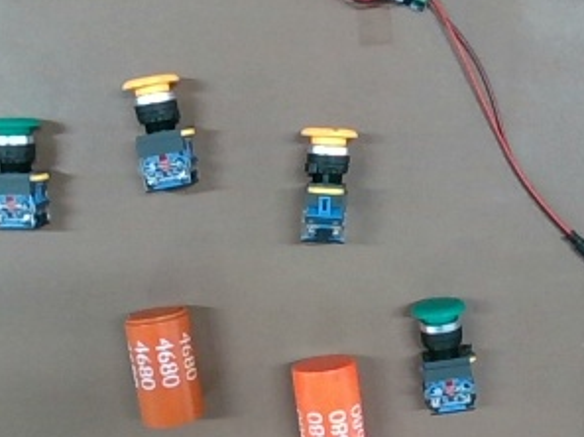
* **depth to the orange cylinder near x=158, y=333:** 52.8 cm.
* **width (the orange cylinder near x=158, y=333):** 4.5 cm.
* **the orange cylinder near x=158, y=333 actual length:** 8.5 cm.
